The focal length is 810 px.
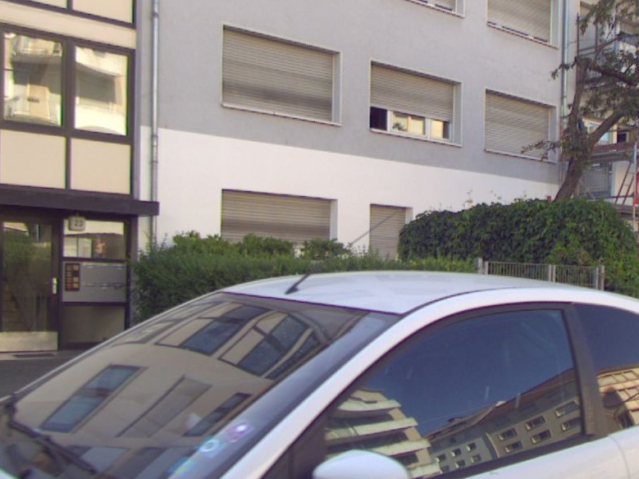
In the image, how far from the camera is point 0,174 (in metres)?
12.7

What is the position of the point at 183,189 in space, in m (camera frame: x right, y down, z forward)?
(-2.33, -0.82, 14.26)

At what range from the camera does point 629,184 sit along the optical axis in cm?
2000

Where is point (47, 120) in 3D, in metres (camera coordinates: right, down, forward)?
(-5.05, -2.11, 15.68)

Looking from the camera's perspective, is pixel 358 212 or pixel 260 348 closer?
pixel 260 348

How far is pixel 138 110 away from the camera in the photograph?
14.0 meters

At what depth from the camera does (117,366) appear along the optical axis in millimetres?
2990

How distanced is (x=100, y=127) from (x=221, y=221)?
2783 mm

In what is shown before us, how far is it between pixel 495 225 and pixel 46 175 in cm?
699

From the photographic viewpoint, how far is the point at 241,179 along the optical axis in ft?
49.0

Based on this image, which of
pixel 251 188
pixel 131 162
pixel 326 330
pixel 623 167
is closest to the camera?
pixel 326 330

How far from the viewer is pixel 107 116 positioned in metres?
15.0

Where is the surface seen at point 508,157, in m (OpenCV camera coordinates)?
(4.51, -1.88, 19.29)

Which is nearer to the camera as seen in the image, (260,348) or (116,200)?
(260,348)

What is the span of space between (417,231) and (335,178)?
363 cm

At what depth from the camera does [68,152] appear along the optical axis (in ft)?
43.6

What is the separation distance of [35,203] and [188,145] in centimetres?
315

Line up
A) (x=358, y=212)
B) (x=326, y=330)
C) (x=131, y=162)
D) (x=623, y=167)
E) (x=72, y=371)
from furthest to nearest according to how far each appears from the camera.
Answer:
(x=623, y=167), (x=358, y=212), (x=131, y=162), (x=72, y=371), (x=326, y=330)

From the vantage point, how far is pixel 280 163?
15468 millimetres

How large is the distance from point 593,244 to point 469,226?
7.21 ft

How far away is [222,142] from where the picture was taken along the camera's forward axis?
581 inches

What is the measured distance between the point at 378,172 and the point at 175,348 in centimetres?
1438

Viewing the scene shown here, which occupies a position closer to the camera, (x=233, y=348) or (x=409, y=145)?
(x=233, y=348)
